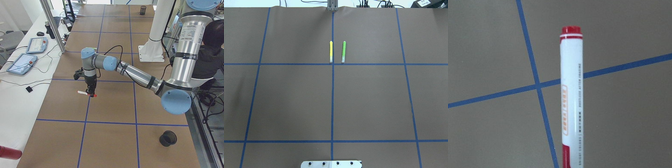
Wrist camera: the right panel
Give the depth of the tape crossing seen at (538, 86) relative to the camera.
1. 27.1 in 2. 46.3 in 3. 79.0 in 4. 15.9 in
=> 4. 15.9 in
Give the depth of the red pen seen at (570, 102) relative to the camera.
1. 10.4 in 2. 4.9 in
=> 2. 4.9 in
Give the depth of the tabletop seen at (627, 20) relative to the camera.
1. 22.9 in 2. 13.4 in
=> 2. 13.4 in
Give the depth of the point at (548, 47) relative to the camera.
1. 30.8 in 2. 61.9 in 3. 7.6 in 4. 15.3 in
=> 4. 15.3 in
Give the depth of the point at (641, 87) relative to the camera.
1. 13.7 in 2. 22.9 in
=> 1. 13.7 in
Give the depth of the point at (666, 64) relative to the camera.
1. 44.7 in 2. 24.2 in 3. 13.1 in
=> 3. 13.1 in
